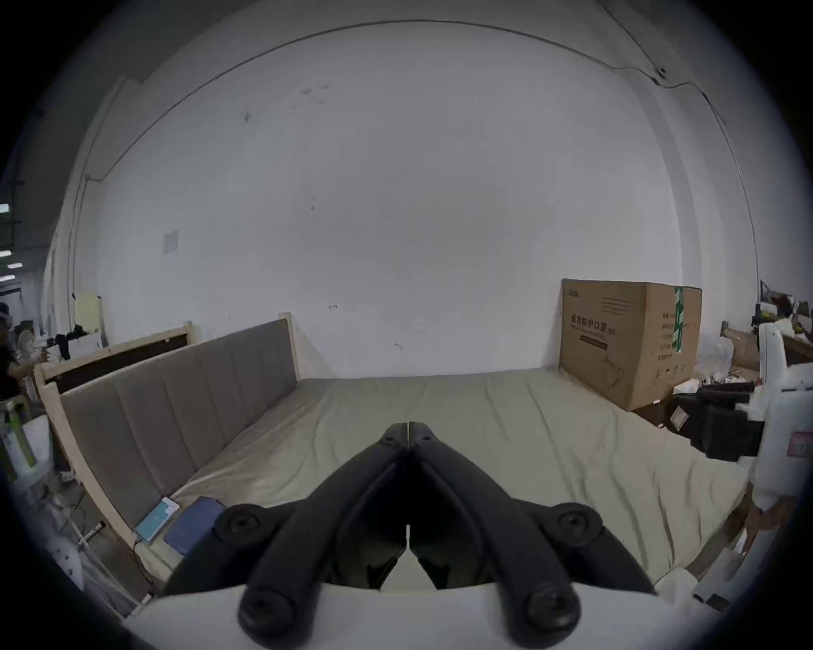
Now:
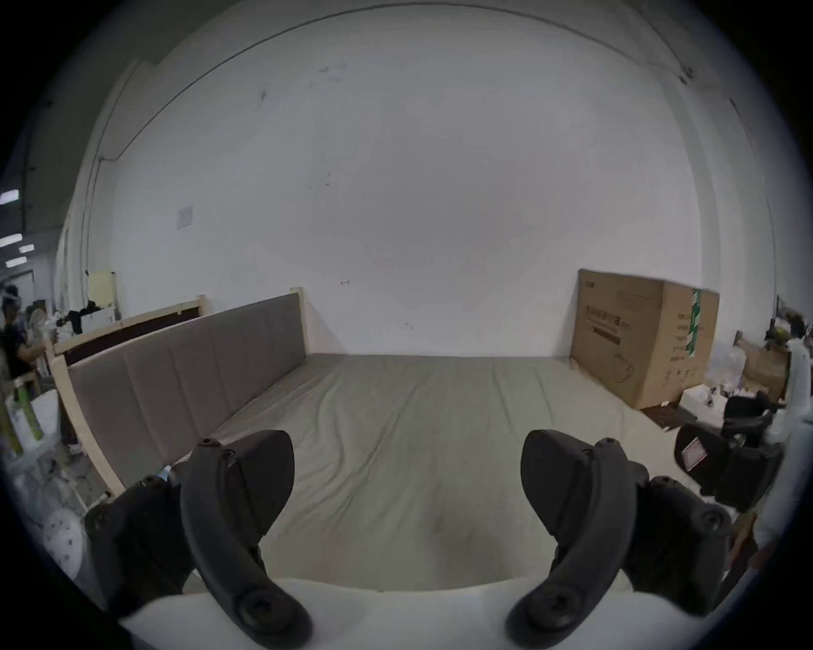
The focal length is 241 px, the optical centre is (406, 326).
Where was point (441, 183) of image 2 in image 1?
[424, 205]
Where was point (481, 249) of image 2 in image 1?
[465, 268]
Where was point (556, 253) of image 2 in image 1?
[539, 266]
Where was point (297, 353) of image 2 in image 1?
[288, 380]
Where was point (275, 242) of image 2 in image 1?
[262, 267]
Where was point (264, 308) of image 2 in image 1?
[254, 335]
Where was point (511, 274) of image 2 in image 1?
[496, 290]
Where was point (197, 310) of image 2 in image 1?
[185, 337]
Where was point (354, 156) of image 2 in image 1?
[338, 180]
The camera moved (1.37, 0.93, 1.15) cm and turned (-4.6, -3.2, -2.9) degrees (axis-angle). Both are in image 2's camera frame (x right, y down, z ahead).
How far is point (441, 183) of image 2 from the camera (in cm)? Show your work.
Same point in image 1: (424, 205)
Lens distortion: too large to triangulate
Depth by eye ≈ 103.6 cm
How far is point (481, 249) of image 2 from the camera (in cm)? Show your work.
Same point in image 1: (465, 268)
Lens distortion: small
Corrected for the turn = (465, 268) rotated by (4.6, 3.2, 2.9) degrees = (485, 250)
Disparity in x = 485 - 481 = 4 px, too small to triangulate
Depth by eye ≈ 109.7 cm
